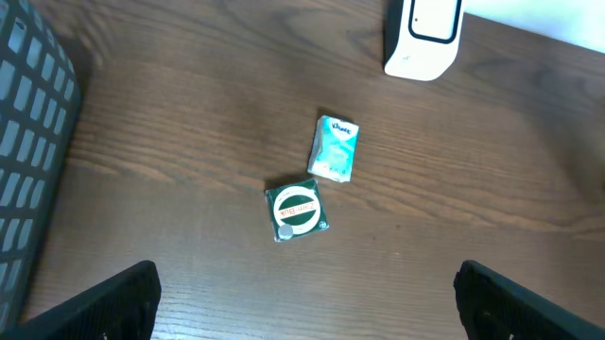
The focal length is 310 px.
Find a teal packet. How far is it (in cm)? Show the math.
Pixel: (335, 142)
Edge pixels: (328, 178), (341, 120)
Span in the image = √((341 - 328)² + (178 - 120)²) = 59 px
Physical span ≈ 7.6 cm
Distance = focal length · physical span / span in the image = 310 · 7.6 / 59 = 39.9 cm
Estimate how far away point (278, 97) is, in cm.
41.0
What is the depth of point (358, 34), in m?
0.458
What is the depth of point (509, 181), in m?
0.469
